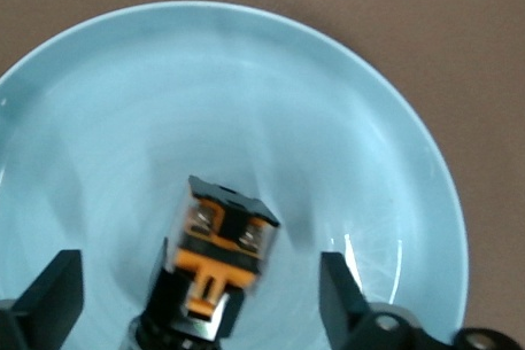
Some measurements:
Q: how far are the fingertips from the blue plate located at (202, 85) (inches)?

2.8

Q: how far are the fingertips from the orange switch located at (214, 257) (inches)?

1.7

